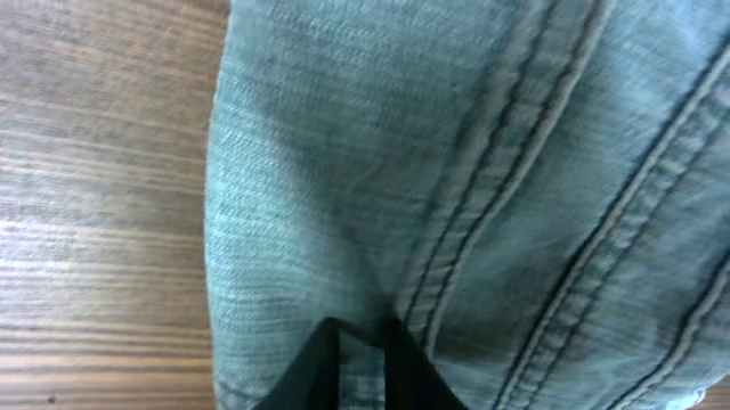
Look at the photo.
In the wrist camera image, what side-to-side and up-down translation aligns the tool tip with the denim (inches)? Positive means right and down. [1.2, -1.6]
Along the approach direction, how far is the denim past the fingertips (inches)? 1.2
